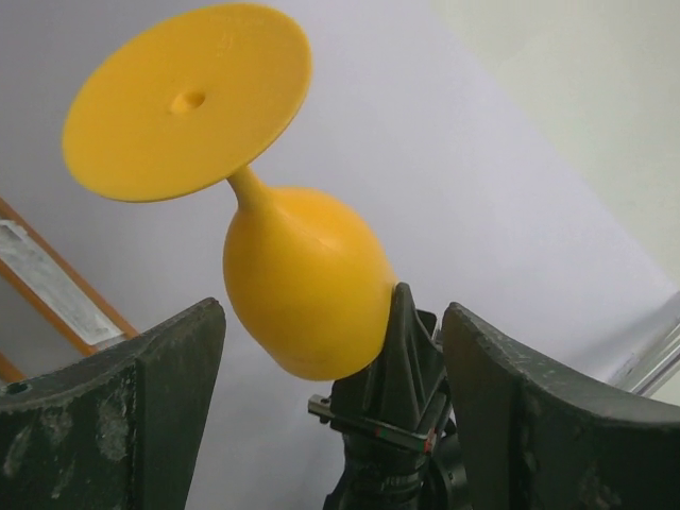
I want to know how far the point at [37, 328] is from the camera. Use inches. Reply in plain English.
The distance from the camera to the point at [37, 328] is 24.6 in.
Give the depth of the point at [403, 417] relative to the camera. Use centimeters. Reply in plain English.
From the viewpoint of this photo, the point at [403, 417] is 24.9 cm away.
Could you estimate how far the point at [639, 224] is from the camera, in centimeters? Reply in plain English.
The camera is separated from the point at [639, 224] by 75.1 cm.
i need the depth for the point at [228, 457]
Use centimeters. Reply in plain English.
The camera sees the point at [228, 457] at a depth of 67.2 cm.
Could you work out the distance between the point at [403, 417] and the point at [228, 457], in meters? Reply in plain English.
A straight line from the point at [403, 417] to the point at [228, 457] would be 0.511 m long.
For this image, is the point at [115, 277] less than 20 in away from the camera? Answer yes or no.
no
